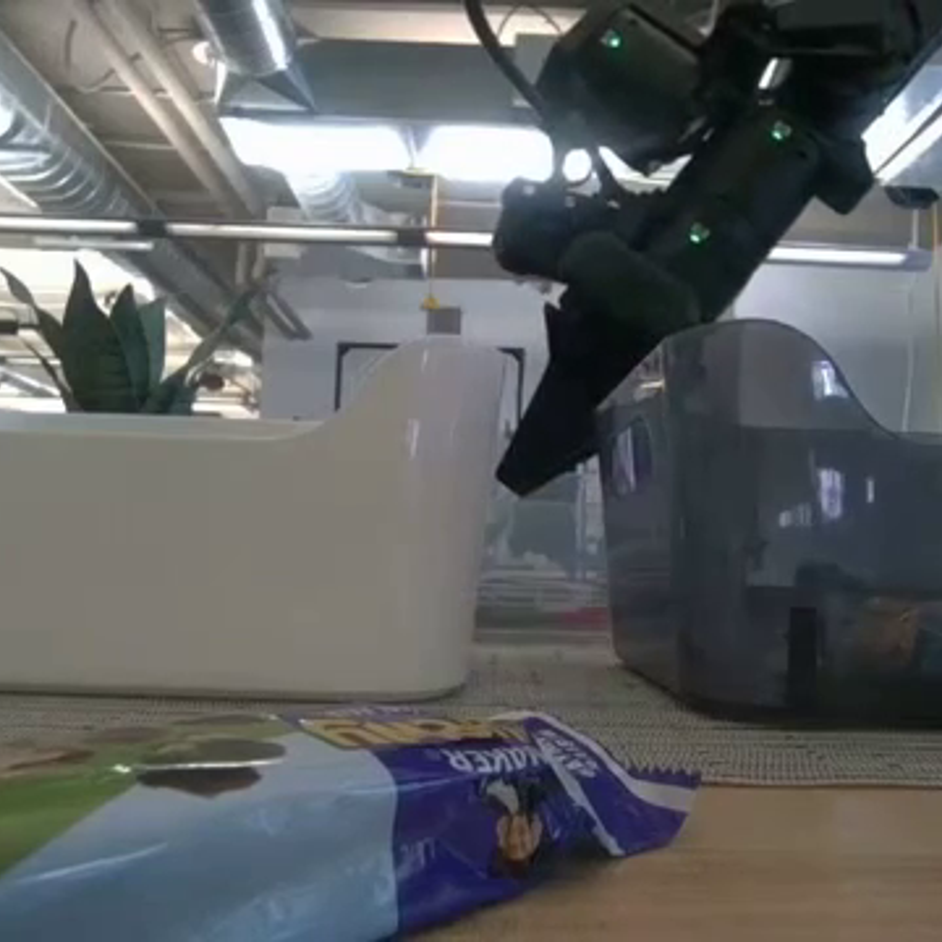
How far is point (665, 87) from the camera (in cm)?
38.1
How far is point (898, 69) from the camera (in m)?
0.372
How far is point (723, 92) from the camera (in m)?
0.391
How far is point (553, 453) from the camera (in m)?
0.370
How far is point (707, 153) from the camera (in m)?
0.385
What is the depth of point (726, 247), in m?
0.377
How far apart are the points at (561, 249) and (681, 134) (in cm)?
12.1
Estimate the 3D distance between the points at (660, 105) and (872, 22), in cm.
9.3
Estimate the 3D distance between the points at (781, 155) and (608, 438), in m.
0.150
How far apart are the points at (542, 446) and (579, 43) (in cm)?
18.4
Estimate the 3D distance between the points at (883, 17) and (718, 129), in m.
0.078
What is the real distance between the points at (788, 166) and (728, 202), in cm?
3.2
